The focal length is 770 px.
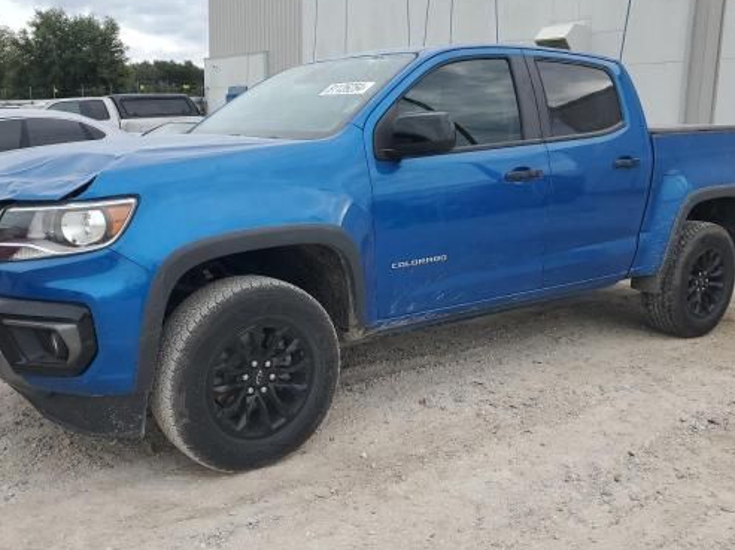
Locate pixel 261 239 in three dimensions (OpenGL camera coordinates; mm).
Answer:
(-436, 148, -3143)

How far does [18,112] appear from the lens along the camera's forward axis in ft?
32.8

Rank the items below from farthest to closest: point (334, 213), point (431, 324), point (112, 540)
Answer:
point (431, 324) → point (334, 213) → point (112, 540)

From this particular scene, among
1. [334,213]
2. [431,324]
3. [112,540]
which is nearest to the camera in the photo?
[112,540]

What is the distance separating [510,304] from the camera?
4241 mm

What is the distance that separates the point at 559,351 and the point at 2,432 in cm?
332

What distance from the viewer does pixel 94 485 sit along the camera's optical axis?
3.23 metres

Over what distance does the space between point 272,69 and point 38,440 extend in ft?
80.4

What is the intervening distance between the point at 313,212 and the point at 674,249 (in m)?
2.84

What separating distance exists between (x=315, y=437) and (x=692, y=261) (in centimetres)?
292

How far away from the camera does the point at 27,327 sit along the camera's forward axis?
282 cm

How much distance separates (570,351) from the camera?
16.5 feet

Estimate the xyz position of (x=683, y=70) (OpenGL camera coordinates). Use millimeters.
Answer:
(5598, 3620, -13624)

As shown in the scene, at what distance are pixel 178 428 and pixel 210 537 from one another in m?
0.45

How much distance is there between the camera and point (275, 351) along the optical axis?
3.25m

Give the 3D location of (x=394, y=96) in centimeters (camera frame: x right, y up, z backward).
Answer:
(13, 86, -367)

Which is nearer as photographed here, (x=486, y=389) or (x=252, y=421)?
(x=252, y=421)

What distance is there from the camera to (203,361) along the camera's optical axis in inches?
119

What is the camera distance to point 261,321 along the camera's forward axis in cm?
315

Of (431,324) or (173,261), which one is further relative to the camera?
(431,324)

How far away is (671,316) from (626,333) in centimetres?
39

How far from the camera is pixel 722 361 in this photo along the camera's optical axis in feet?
15.9

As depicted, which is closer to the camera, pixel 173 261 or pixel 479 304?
pixel 173 261
